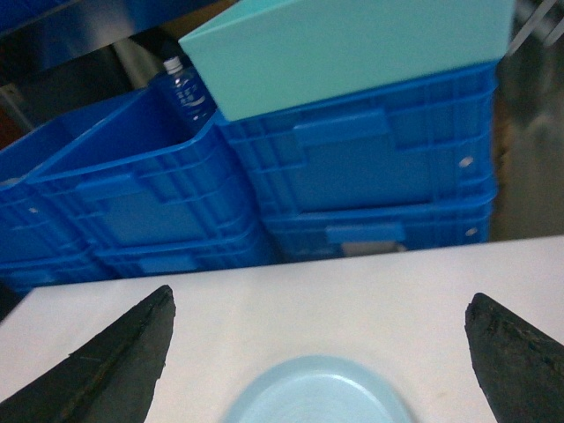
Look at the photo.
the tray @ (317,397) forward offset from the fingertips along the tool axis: 13.1 cm
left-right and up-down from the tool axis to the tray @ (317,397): 1.8 cm to the right, then 25.0 cm down
